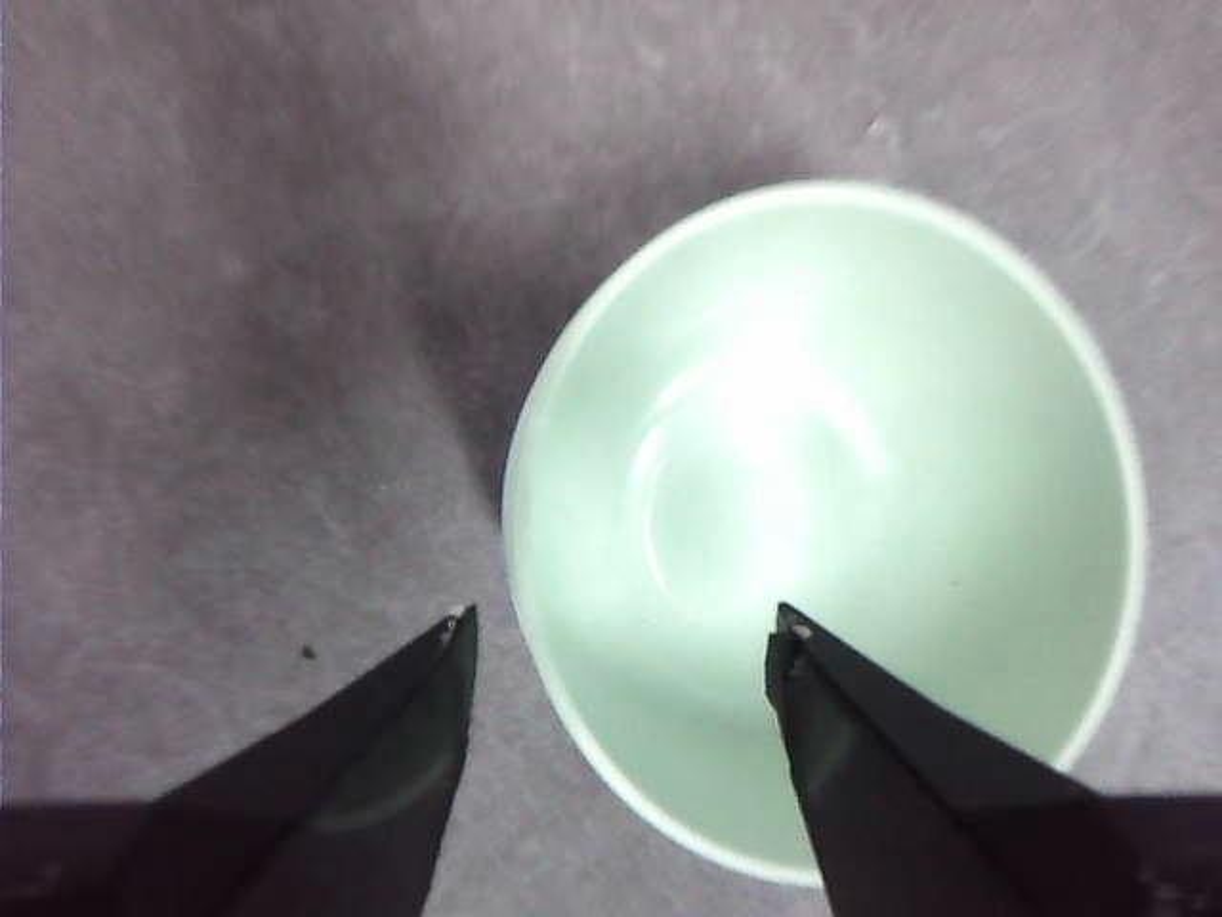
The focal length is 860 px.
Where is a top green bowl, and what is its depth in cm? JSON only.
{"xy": [825, 402], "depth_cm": 25.2}
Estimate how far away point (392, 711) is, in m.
0.098
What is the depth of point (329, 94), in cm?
24.5
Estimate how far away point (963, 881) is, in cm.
7.8
